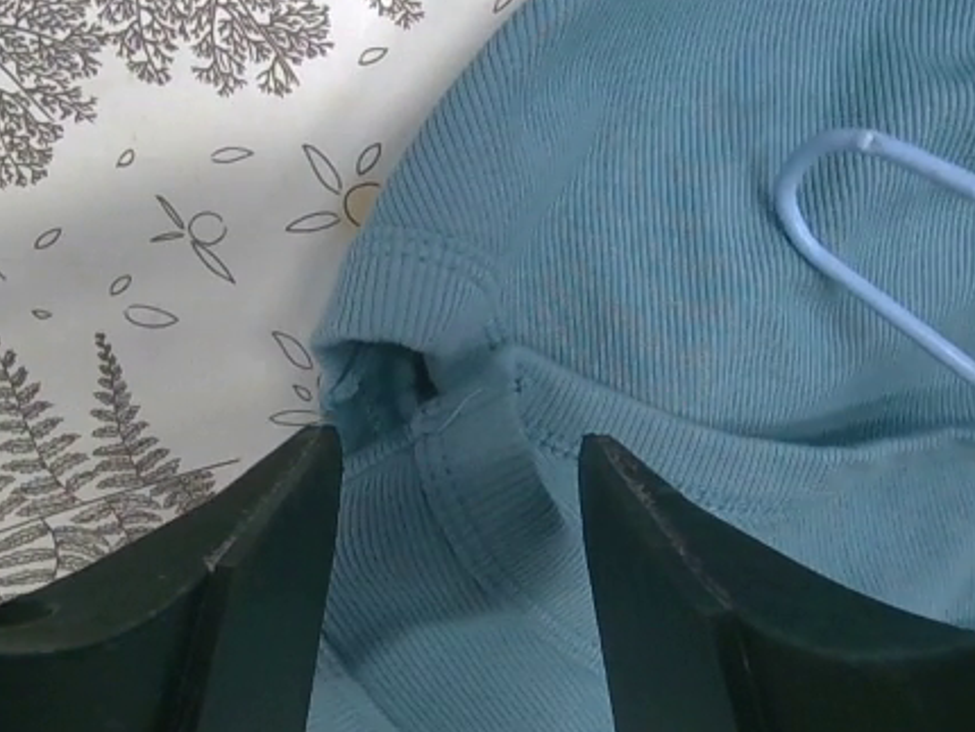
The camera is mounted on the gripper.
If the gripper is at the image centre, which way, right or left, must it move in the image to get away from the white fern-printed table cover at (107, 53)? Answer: right
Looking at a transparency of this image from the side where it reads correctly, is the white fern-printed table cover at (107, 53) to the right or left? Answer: left
